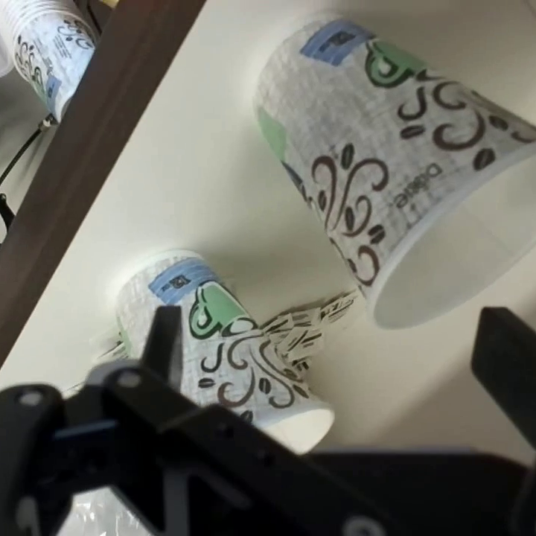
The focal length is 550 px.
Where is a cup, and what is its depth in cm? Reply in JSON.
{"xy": [438, 184], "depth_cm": 16.1}
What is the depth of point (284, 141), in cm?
22.0
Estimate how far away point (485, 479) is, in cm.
8.9
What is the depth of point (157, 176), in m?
0.252
